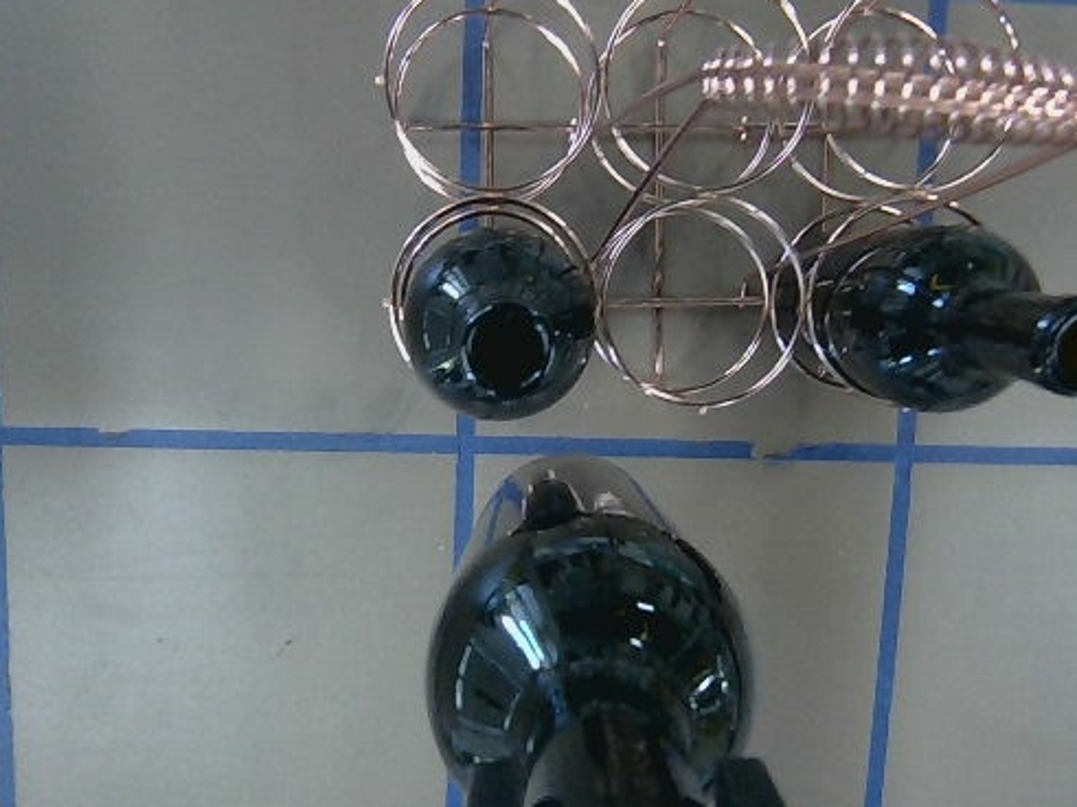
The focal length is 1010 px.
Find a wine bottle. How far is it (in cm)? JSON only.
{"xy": [501, 308], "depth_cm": 27.6}
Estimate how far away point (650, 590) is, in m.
0.203
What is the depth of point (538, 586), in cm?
20.7
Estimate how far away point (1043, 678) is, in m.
0.574
